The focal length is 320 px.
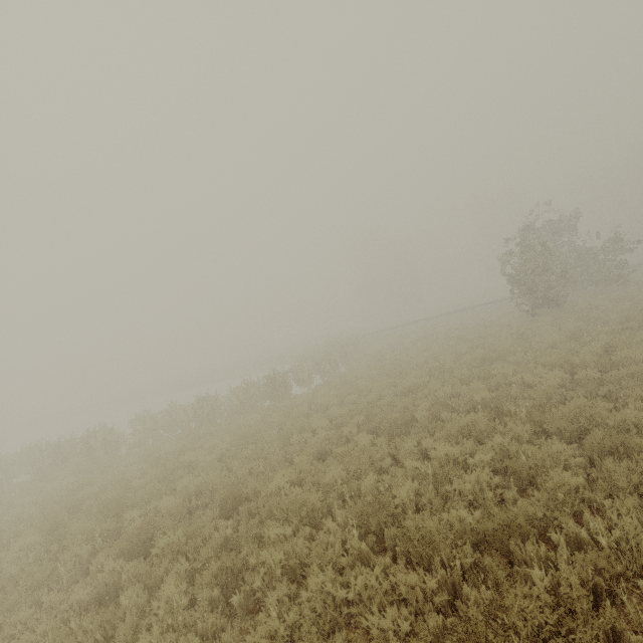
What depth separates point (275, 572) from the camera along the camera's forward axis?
4941 mm

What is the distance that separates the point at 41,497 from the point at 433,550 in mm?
14872

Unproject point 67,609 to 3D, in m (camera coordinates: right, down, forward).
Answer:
(-4.38, 4.97, 5.55)

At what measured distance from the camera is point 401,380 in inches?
541

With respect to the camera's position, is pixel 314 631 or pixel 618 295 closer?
pixel 314 631

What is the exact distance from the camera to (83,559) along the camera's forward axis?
702 centimetres

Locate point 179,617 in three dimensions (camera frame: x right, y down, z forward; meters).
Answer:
(-1.96, 4.09, 4.44)

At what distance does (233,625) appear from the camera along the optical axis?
4410mm

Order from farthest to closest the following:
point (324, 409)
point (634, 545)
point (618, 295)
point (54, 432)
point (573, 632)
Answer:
point (54, 432) > point (618, 295) > point (324, 409) > point (634, 545) > point (573, 632)

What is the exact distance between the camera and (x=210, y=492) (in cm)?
879

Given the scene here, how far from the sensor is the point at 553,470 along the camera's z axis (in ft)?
18.1

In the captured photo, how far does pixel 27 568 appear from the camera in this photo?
6.66 meters

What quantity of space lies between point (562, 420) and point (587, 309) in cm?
1471

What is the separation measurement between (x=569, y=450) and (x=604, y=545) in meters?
2.64

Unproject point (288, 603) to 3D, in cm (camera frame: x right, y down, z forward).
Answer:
(-43, 374, 427)

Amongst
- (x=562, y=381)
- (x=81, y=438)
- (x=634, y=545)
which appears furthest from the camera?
(x=81, y=438)

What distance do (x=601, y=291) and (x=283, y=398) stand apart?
870 inches

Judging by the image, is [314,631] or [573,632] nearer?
[573,632]

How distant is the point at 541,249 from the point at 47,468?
27.7m

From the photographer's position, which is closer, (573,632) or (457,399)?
(573,632)
